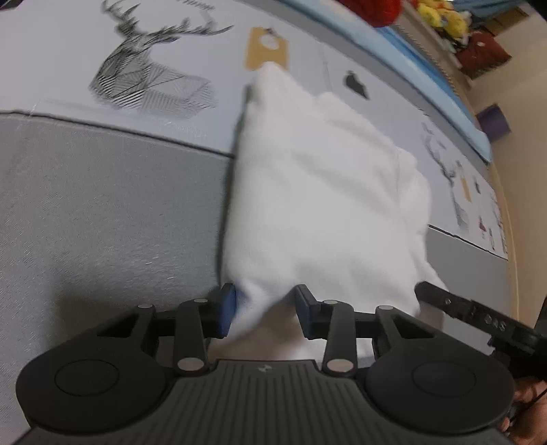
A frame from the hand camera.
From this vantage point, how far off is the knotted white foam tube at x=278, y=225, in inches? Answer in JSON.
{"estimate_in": null}
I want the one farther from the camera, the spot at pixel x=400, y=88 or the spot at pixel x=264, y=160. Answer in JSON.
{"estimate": "spot at pixel x=400, y=88"}
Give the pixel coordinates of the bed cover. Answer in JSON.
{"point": [103, 212]}
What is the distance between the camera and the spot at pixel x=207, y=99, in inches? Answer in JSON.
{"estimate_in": 8.2}
